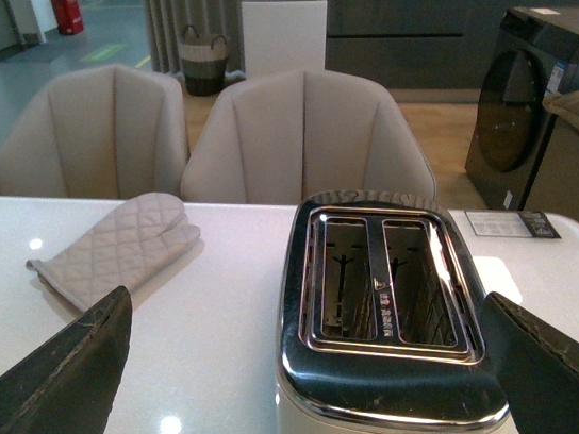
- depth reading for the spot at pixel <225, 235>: 70 cm
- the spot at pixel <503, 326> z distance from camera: 9 cm
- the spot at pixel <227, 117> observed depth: 85 cm
